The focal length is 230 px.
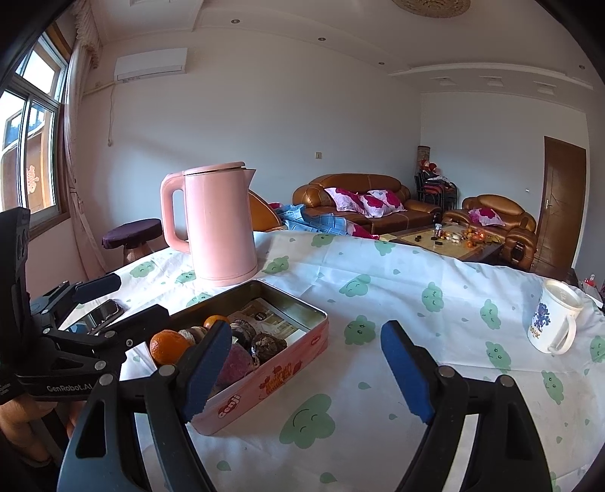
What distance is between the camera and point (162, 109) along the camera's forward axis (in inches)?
65.81

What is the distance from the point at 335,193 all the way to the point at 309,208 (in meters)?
0.357

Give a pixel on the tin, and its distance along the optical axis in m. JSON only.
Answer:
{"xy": [265, 373], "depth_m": 0.204}

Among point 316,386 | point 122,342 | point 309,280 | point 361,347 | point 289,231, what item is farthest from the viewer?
point 289,231

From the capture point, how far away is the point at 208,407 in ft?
0.512

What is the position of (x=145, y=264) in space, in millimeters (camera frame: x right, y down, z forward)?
(-376, 8, 453)

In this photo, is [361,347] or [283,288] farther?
[283,288]

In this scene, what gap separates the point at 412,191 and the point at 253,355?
453.9 cm

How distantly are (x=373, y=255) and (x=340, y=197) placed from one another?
2190 mm

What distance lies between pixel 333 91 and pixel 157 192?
261.4 cm

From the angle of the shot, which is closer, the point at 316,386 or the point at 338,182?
the point at 316,386

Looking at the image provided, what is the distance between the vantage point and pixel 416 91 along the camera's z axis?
334.7 cm

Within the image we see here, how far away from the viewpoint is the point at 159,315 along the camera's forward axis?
5.12 inches

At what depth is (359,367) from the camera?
0.250 m

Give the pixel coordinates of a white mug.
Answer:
[554, 322]

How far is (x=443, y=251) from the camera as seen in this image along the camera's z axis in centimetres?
145.7

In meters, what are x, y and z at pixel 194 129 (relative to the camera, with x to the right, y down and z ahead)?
(-1.163, -1.383, 1.956)

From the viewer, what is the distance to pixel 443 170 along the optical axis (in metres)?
3.595

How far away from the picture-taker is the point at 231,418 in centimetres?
17.9
